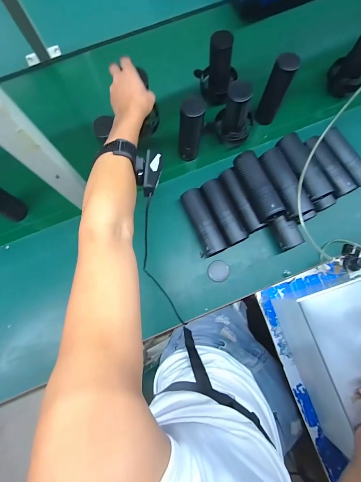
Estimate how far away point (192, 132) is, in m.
0.58
